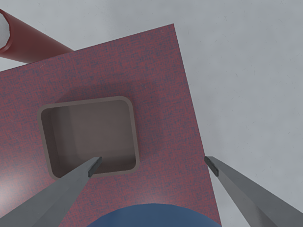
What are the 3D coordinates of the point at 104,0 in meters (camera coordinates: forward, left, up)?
(0.955, 0.285, 0.675)

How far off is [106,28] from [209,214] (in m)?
1.050

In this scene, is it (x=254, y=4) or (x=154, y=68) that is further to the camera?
(x=254, y=4)

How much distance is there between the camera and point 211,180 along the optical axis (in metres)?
1.113

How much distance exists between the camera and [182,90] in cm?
34.3

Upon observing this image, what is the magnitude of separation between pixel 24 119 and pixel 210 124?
0.980 m

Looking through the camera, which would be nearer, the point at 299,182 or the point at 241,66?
the point at 241,66

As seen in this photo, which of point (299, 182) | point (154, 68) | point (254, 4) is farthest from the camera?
point (299, 182)

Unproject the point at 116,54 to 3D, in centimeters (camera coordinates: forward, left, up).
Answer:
(33.2, 7.2, 12.2)

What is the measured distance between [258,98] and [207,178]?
0.919m

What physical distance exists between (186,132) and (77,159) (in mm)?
250

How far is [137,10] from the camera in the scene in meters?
0.965

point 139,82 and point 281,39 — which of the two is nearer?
point 139,82

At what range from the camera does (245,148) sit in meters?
1.087

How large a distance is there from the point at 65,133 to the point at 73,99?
2.99 inches

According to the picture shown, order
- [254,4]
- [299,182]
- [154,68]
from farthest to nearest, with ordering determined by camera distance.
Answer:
[299,182] > [254,4] > [154,68]

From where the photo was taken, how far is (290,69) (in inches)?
40.33

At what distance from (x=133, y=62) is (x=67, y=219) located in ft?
1.293

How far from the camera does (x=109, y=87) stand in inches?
13.38

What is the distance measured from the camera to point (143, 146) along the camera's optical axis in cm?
35.7

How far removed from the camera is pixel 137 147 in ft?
1.058

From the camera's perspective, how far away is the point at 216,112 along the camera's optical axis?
105.3cm

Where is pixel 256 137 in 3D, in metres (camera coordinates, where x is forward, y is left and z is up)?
(1.078, -0.708, -0.163)
